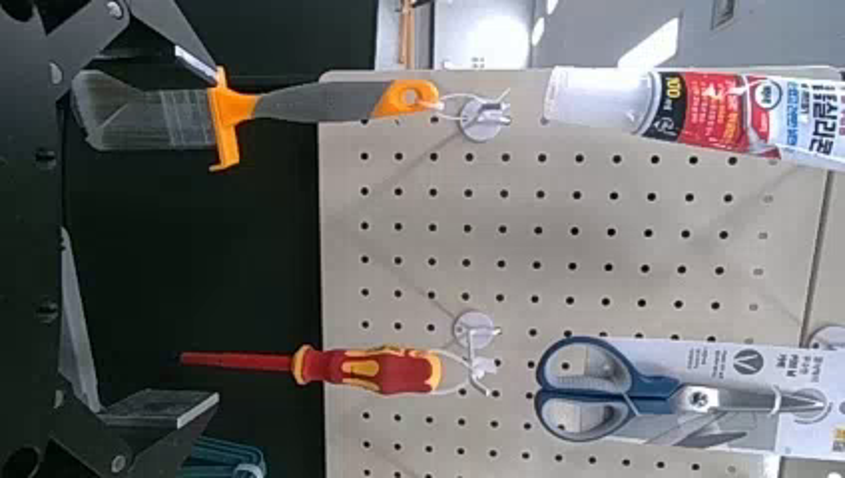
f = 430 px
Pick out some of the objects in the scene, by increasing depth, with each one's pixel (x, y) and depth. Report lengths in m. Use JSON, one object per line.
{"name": "red yellow screwdriver", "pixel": [381, 369], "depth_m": 0.286}
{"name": "beige pegboard", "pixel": [553, 232], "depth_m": 0.355}
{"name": "white hook", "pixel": [475, 331], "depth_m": 0.370}

